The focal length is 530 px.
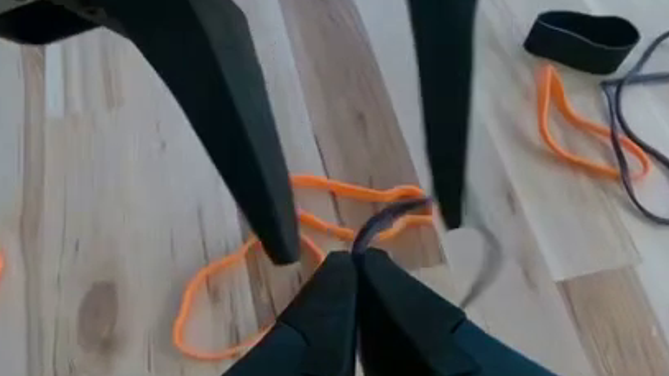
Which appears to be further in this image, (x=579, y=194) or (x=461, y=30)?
(x=579, y=194)

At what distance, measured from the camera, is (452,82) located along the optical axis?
10.4 cm

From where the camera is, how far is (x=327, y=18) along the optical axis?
0.997 feet

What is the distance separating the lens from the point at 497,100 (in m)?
0.28

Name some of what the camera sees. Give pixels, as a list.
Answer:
- dark rubber band (377, 217)

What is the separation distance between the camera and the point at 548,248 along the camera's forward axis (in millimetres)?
249

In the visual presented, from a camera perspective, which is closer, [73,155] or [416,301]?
[416,301]

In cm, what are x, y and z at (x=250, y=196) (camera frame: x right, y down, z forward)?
(-1.8, 0.2, 11.2)

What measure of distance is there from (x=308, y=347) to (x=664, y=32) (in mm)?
332

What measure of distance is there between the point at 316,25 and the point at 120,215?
14.9 centimetres

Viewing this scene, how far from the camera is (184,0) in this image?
10.3 cm

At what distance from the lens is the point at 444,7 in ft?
0.33

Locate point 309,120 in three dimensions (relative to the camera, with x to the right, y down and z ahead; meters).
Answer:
(-0.013, -0.034, 0.273)

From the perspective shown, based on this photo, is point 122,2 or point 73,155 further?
point 73,155

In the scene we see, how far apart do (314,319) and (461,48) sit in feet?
0.19

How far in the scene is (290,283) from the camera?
23.4cm

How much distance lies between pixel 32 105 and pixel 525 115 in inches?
10.03

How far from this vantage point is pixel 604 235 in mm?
253
